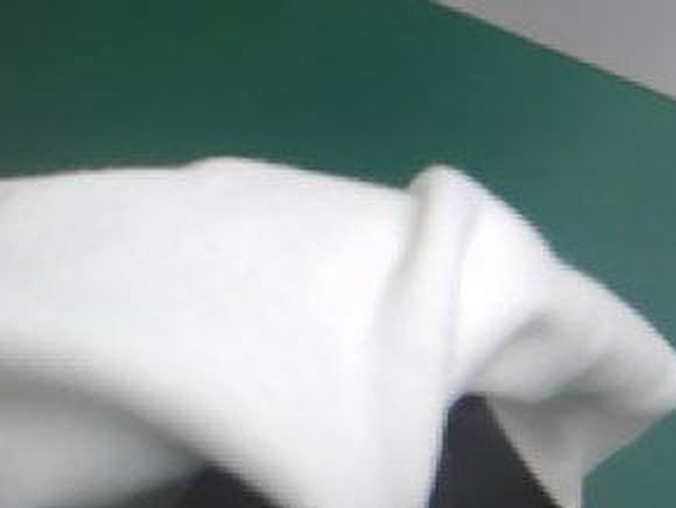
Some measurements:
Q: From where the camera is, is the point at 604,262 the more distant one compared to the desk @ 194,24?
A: no
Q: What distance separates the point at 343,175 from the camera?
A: ~718 mm
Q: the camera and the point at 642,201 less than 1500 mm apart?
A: yes
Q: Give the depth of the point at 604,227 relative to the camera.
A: ~703 mm
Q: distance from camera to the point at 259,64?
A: ~777 mm
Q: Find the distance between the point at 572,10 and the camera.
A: ~1893 mm
